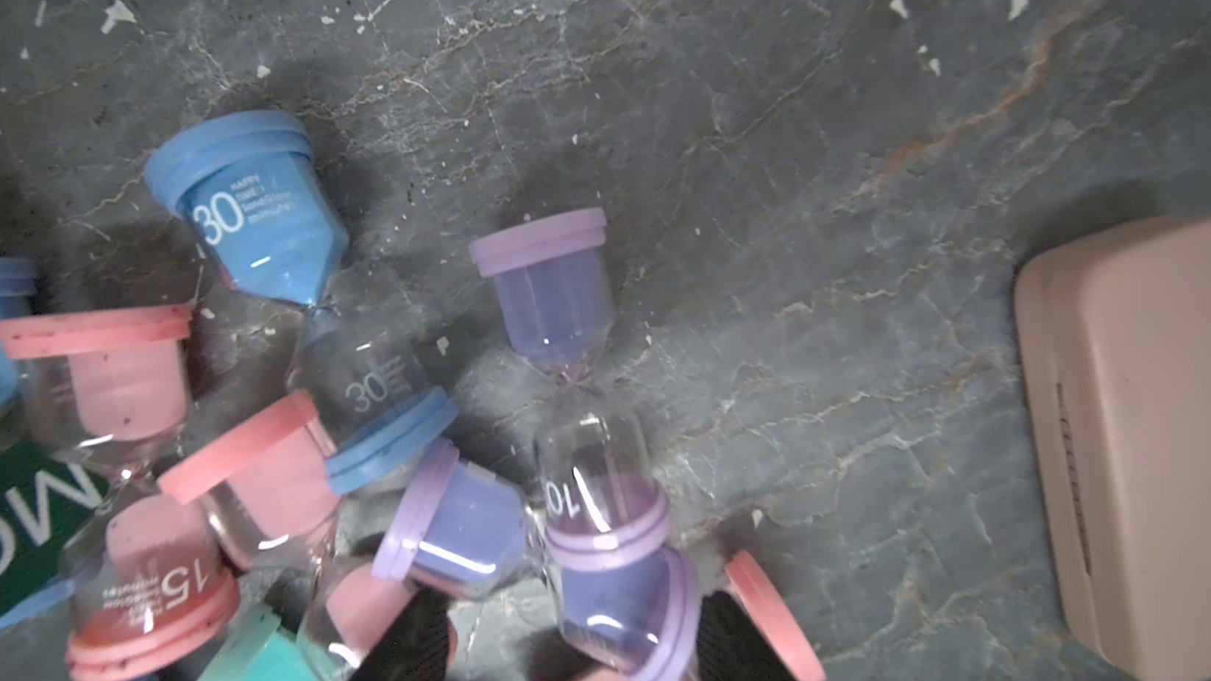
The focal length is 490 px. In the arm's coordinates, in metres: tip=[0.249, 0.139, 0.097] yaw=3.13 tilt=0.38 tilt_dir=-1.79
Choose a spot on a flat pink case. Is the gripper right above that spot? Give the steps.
Flat pink case: at (1155, 446)
Going straight down, the gripper lands at: (571, 484)
Error right in the image ≈ 0.208 m
Error up in the image ≈ 0.004 m
Image right, in the arm's axes = (cos(yaw), sin(yaw)) = (cos(3.13), sin(3.13)) = (-1.000, 0.012)
Image up, in the arm's axes = (-sin(yaw), cos(yaw)) = (-0.012, -1.000)
Move = error right × image right + error up × image up = 0.208 × (-1.000, 0.012) + 0.004 × (-0.012, -1.000) = (-0.208, -0.002) m
Goal = tip + move = (0.249, 0.139) + (-0.208, -0.002) = (0.041, 0.137) m
Length of the move = √((-0.208)² + (-0.002)²) = 0.208 m
Lined up (within 0.02 m)? 0.208 ≥ 0.02, so no
